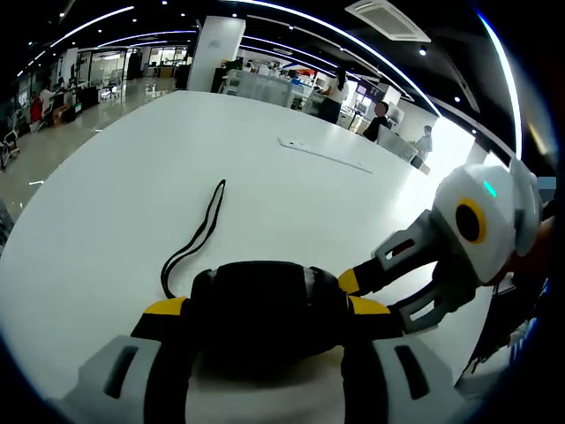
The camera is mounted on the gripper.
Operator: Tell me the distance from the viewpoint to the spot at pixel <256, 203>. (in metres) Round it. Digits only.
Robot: 0.23
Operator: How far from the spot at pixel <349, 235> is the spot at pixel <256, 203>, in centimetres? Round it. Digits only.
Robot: 13
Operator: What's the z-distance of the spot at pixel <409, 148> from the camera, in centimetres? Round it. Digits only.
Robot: 129
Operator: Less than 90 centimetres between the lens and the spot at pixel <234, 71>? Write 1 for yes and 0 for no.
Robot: 0
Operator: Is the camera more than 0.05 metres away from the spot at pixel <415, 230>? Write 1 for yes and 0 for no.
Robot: 1
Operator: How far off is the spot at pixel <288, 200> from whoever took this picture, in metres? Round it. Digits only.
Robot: 0.26
